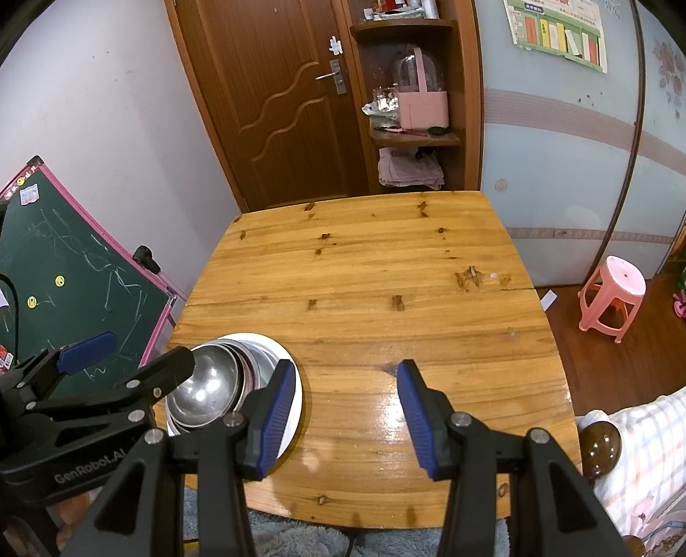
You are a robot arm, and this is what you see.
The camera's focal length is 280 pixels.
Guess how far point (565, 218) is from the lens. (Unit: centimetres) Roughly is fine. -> 85 centimetres
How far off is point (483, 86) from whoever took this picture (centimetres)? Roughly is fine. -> 59 centimetres
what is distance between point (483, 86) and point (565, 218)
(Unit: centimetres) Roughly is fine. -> 65 centimetres
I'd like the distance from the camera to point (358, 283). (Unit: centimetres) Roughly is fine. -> 46 centimetres
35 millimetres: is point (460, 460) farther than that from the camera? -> yep
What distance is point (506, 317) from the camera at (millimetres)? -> 358 millimetres
